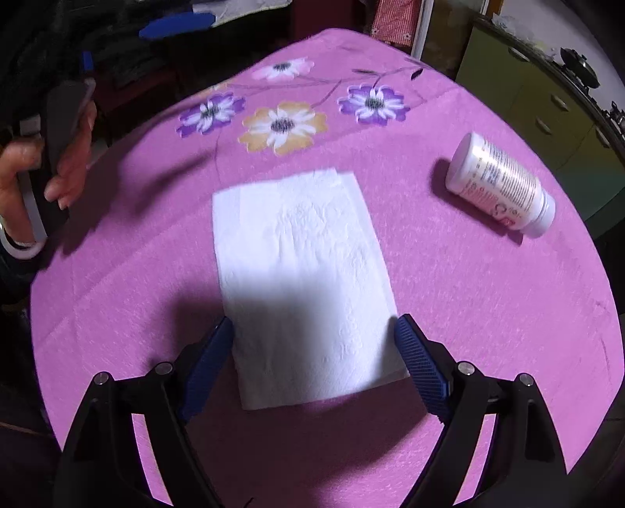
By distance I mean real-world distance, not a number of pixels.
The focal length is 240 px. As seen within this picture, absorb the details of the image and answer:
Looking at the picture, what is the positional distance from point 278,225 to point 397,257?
0.229 ft

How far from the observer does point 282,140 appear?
0.17 meters

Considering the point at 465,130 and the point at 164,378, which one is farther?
the point at 465,130

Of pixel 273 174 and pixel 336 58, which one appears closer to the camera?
pixel 273 174

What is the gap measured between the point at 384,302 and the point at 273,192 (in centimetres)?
9.3

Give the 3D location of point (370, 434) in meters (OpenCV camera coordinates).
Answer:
(0.030, 0.089, 0.095)

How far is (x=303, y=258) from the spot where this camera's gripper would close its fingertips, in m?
0.04

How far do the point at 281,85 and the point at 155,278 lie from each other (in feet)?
0.69

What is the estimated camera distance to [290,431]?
0.10 m

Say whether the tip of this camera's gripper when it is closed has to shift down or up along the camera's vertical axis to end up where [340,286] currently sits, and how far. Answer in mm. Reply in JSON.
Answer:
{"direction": "up", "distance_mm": 22}

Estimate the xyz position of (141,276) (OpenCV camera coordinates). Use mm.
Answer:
(-111, 12, 130)

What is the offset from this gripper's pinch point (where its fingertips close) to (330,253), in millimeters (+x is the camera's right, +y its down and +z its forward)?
(10, -39, 1)

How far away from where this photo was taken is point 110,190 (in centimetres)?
16.3

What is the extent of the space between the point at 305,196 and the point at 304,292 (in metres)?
0.06

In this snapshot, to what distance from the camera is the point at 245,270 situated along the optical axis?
129mm

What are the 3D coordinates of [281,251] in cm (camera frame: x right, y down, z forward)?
(-1.6, -0.3, 13.2)

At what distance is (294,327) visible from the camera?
4.61 inches

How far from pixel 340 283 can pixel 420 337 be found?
0.165ft

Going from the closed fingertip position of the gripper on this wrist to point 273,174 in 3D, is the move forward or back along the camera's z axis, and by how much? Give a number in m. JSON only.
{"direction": "forward", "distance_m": 0.023}

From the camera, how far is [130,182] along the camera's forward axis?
163 mm

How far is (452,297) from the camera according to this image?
0.387 feet

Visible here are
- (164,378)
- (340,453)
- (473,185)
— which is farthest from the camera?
(473,185)

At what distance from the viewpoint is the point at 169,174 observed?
161 millimetres

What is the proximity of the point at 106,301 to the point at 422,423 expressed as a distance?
215 millimetres

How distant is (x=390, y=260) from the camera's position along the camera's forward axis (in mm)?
128

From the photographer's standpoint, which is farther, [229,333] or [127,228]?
[127,228]

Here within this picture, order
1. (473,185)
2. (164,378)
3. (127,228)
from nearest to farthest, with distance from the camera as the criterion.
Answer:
(164,378) < (473,185) < (127,228)
